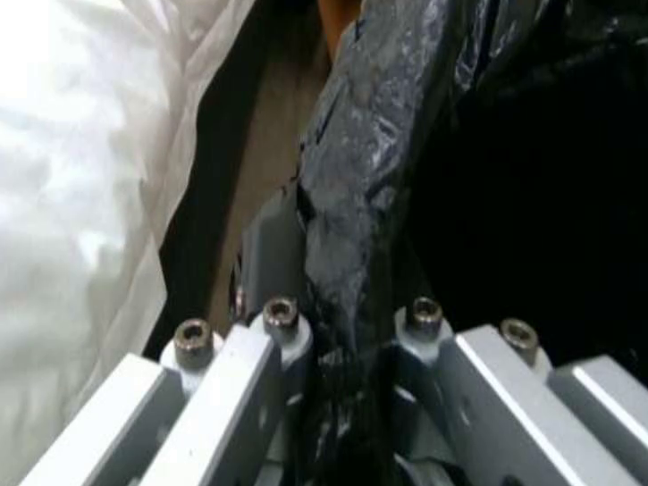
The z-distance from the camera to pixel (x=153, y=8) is 389 millimeters.
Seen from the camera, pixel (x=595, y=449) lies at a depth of 69 millimeters.
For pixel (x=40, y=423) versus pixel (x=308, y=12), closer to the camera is pixel (x=40, y=423).
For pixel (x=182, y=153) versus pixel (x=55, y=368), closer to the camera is pixel (x=55, y=368).
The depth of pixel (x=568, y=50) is 162 millimeters.
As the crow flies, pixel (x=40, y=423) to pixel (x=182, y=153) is 234 millimeters.
